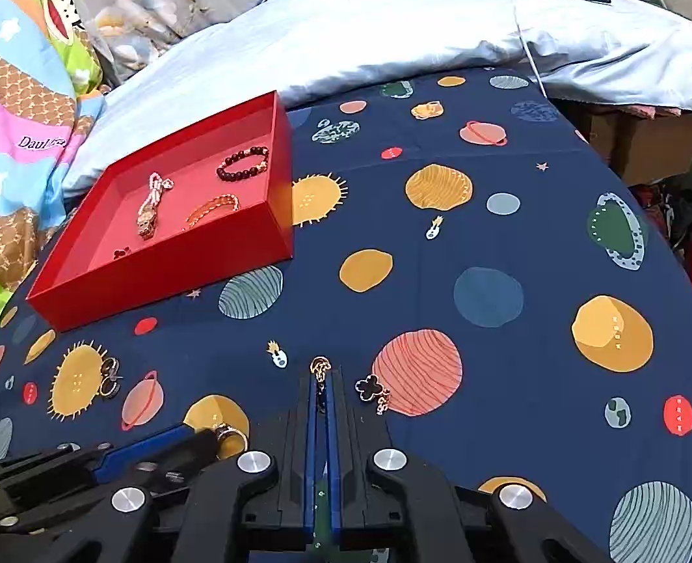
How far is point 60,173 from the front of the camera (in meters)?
0.527

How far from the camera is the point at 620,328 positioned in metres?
0.174

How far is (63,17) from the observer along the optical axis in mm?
732

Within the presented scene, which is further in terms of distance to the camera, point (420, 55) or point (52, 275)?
point (420, 55)

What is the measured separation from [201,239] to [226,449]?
0.444ft

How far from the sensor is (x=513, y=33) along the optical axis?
422 millimetres

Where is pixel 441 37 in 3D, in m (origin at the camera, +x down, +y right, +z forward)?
(-0.328, 0.133, 0.463)

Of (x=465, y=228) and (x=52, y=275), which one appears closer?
(x=465, y=228)

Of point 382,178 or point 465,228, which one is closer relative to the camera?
point 465,228

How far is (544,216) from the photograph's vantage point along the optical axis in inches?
9.52

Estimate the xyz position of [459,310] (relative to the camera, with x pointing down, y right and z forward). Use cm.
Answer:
(1.6, 6.2, 21.2)

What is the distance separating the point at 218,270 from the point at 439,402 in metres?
0.176

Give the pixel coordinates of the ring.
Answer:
(233, 436)

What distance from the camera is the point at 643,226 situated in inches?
8.29

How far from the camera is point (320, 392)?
0.372ft

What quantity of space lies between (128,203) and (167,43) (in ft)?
3.181

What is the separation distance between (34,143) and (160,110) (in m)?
0.283

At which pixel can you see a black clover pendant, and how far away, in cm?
(372,389), 19.4 cm

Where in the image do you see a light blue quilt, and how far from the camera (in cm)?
(417, 28), 52.5 cm

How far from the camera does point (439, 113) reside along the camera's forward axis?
37.5cm
